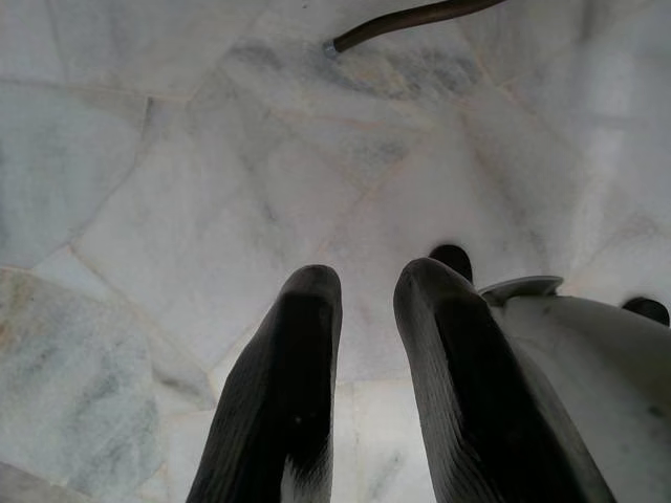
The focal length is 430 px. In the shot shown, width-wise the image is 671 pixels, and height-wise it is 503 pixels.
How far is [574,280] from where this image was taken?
2.042 feet

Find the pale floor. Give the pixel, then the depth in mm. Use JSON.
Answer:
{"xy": [157, 158], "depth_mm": 681}

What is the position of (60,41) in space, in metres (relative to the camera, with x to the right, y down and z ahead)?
(-0.463, -0.344, 0.697)

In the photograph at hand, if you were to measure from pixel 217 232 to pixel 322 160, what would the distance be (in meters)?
0.202

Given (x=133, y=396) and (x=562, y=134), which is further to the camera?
(x=133, y=396)

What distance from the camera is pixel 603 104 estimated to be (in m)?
0.611

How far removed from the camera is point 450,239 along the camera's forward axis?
63.5cm

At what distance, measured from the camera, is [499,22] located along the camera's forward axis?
0.620 meters

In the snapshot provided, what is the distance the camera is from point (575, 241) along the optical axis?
0.620 meters

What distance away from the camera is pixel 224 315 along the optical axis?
0.679 m

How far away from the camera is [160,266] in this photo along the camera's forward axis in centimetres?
68.8

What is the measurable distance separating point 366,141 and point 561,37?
1.054 feet

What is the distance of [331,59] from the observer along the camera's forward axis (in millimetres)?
644

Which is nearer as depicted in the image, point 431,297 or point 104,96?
point 431,297

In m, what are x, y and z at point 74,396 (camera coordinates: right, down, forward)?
(-0.447, 0.251, 0.710)

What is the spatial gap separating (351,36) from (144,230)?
446mm

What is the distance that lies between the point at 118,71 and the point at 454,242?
60.2 cm

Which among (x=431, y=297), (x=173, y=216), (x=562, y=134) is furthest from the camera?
(x=173, y=216)
